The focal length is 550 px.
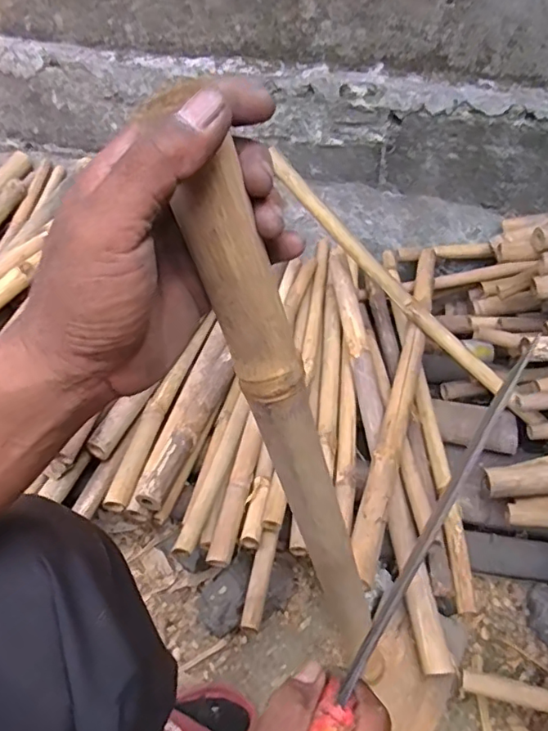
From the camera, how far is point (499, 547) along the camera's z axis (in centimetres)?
73.3

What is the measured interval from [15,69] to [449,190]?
0.90 meters

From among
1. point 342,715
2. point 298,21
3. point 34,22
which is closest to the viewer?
point 342,715

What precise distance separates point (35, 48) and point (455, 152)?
2.766ft

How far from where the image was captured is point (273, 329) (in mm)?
284

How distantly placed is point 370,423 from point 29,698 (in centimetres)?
55.5

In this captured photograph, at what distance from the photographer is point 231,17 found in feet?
3.25

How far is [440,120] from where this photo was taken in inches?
38.20

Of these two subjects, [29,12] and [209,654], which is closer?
[209,654]

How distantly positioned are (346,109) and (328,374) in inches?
19.58

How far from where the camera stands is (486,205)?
105.3cm

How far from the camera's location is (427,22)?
92.1 centimetres

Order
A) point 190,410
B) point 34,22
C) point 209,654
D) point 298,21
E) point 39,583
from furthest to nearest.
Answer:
1. point 34,22
2. point 298,21
3. point 190,410
4. point 209,654
5. point 39,583

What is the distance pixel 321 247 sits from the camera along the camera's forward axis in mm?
1098

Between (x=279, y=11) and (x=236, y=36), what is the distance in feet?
0.29

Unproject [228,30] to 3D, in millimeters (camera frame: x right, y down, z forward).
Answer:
(-83, -611, 1002)

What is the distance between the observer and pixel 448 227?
41.34 inches

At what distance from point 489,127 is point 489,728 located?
899 mm

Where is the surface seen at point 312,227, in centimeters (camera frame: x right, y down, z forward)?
(7.7, -28.0, 111.6)

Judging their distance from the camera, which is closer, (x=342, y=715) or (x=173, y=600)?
(x=342, y=715)

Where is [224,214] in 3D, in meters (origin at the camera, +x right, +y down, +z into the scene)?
(-0.022, -0.066, 0.240)

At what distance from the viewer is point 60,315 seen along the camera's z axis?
215mm

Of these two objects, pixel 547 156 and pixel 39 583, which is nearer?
pixel 39 583
